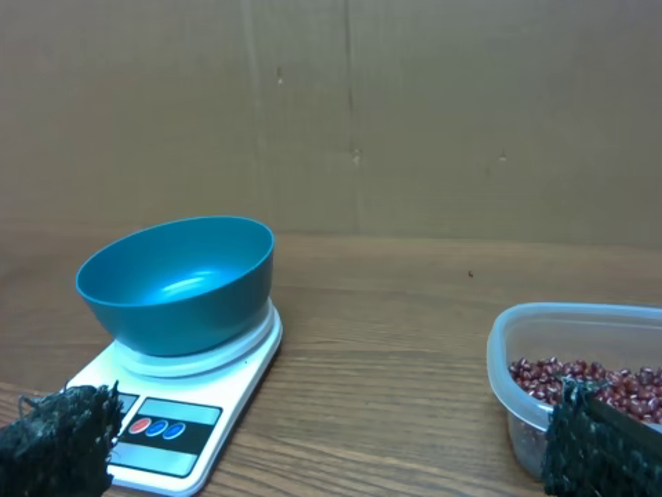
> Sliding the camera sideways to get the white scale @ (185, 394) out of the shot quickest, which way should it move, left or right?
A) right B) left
A
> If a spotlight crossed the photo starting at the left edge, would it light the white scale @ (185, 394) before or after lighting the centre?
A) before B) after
A
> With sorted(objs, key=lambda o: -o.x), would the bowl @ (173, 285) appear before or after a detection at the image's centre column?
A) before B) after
B
